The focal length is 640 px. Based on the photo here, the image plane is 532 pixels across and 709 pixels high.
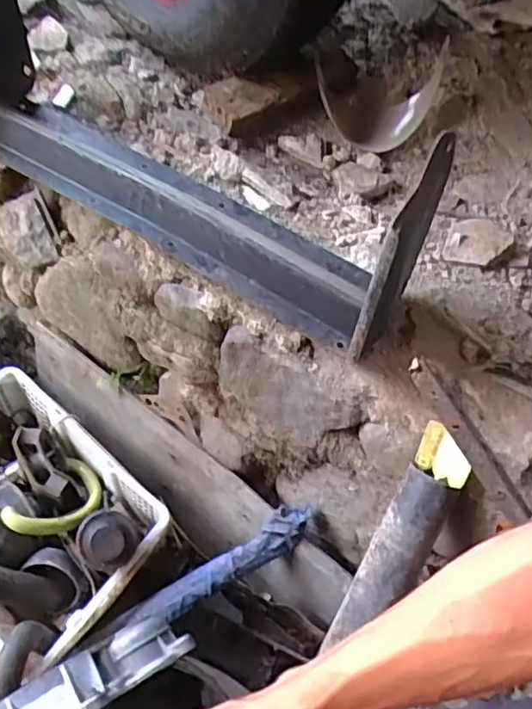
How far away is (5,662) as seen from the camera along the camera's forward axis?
95.3 centimetres

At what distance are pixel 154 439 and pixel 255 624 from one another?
43.2cm

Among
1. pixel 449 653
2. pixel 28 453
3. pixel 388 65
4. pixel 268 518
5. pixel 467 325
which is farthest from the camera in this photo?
pixel 388 65

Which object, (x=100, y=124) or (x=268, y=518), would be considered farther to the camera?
(x=100, y=124)

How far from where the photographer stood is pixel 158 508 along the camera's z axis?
1.12m

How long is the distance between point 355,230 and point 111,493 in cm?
66.3

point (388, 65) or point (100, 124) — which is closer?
point (100, 124)

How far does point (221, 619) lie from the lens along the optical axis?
1.16 metres

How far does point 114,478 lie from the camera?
3.821 feet

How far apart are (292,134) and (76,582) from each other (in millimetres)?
950

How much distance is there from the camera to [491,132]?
4.331 ft

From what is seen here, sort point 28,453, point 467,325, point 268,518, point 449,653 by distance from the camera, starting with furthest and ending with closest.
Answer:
point 28,453
point 268,518
point 467,325
point 449,653

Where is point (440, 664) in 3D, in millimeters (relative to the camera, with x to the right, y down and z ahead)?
(104, 186, 375)

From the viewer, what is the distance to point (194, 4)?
1.22 meters

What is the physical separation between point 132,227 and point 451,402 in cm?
60.7

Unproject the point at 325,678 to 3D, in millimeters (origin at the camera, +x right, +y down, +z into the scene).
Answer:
(40, 214, 412)

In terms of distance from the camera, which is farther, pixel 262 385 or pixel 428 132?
pixel 428 132

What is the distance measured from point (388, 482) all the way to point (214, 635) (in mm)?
481

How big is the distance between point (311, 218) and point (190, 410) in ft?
1.31

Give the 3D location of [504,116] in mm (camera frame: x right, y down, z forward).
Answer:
(500, -498, 1378)

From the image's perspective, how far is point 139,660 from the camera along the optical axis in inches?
32.20

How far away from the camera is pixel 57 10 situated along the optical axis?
56.91 inches

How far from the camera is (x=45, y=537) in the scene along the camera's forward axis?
44.51 inches
